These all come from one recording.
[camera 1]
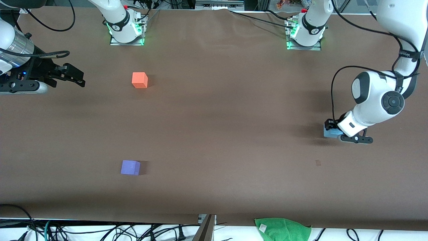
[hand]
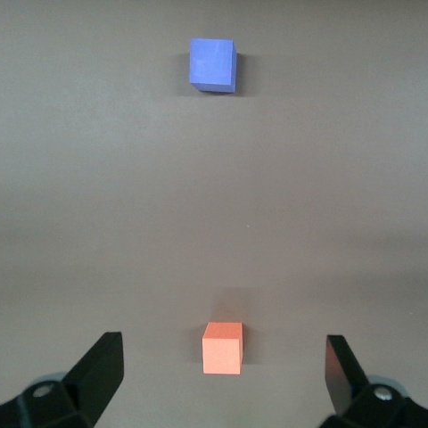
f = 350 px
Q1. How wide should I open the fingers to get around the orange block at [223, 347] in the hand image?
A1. 67 millimetres

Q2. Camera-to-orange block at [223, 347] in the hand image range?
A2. 562 millimetres

